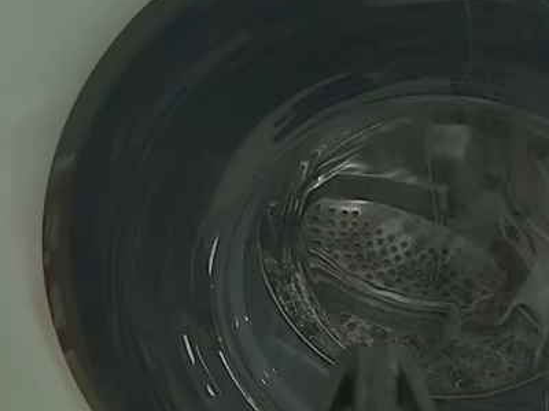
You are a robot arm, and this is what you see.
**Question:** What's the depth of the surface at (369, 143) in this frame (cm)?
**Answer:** About 46.0 cm from the camera.

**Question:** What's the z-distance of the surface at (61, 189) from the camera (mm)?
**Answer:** I'd say 442 mm.

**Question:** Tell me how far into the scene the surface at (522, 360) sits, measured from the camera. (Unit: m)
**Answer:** The surface at (522, 360) sits about 0.486 m away.

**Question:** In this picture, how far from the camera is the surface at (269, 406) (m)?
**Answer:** Roughly 0.526 m from the viewpoint.

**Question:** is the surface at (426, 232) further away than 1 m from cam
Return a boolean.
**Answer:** false

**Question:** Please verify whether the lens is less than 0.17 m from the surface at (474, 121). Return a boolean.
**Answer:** false

